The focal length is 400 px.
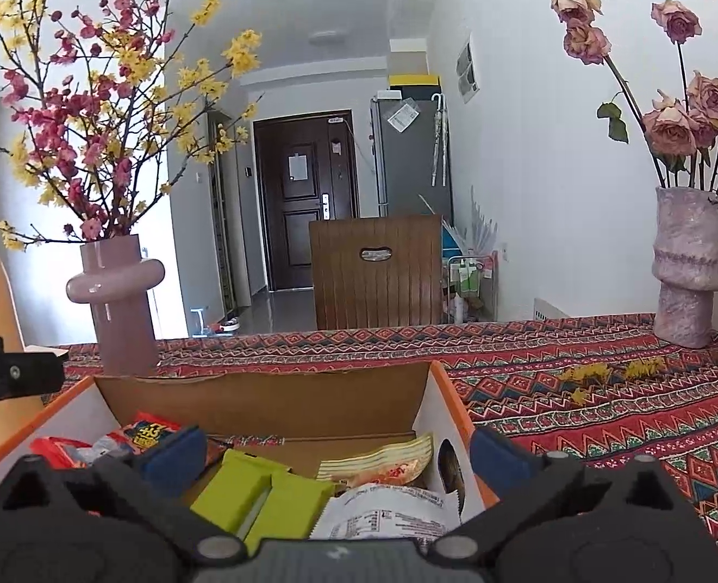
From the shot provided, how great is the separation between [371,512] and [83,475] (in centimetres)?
15.7

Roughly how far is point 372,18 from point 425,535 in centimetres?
375.2

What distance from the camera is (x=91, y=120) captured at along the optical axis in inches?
14.93

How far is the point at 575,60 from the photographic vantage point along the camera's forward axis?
3.030ft

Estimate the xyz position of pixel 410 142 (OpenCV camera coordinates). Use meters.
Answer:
(0.398, -1.140, 2.927)

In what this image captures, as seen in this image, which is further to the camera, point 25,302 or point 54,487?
point 25,302

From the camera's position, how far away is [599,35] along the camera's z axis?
1.316 feet

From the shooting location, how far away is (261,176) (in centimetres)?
463.3

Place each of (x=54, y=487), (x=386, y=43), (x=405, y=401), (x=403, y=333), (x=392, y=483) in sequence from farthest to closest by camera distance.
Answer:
(x=386, y=43), (x=403, y=333), (x=405, y=401), (x=392, y=483), (x=54, y=487)

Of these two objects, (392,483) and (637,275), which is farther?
(637,275)

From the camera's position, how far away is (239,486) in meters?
0.244

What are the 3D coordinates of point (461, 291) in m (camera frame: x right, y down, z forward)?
(0.501, -0.005, 1.937)

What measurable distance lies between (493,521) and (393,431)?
0.940 ft

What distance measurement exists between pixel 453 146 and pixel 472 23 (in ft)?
3.543

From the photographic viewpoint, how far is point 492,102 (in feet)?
5.793

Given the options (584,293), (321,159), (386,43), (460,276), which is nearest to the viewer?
(584,293)

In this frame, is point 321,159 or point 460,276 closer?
point 460,276

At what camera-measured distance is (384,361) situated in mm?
520

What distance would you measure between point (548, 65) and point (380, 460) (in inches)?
54.19

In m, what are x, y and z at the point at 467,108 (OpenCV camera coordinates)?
(0.661, -1.121, 2.218)

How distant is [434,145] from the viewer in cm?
292.0

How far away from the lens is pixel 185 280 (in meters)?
2.799

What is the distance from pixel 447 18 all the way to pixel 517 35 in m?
1.324
